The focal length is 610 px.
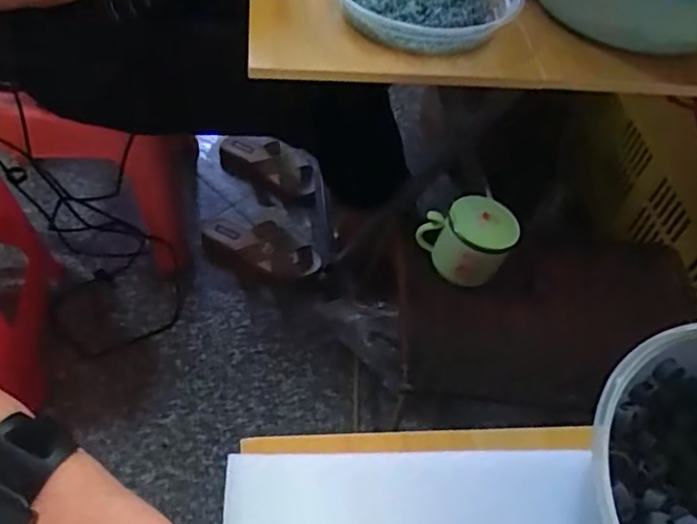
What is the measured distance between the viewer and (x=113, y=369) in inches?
43.11

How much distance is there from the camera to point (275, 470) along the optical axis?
0.40m

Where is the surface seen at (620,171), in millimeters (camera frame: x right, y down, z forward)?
(571, -190, 1310)

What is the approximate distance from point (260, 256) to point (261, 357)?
8.92 inches

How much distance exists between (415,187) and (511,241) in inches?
14.16

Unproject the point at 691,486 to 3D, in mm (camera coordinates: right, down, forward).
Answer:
(207, 136, 376)

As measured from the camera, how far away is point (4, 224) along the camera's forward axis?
1084 millimetres

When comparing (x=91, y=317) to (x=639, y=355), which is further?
(x=91, y=317)

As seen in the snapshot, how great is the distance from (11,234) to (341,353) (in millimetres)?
646

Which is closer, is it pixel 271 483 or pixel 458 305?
pixel 271 483

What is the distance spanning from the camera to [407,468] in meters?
0.41

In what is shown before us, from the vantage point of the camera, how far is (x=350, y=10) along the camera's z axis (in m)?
0.72

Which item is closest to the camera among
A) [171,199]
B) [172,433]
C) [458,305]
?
[458,305]

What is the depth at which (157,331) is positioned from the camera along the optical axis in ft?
3.75

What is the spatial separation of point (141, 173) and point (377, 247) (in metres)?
0.46

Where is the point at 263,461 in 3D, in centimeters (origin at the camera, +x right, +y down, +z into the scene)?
(-5.6, 13.1, 40.0)

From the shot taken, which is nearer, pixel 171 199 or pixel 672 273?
pixel 672 273

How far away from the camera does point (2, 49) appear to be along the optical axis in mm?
1098

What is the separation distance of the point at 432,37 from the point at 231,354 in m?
0.68

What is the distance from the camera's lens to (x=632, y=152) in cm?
128.7

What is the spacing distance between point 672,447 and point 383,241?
2.279ft

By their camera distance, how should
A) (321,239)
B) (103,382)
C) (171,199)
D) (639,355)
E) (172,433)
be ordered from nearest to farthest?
(639,355) < (172,433) < (103,382) < (171,199) < (321,239)

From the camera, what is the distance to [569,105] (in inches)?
48.08
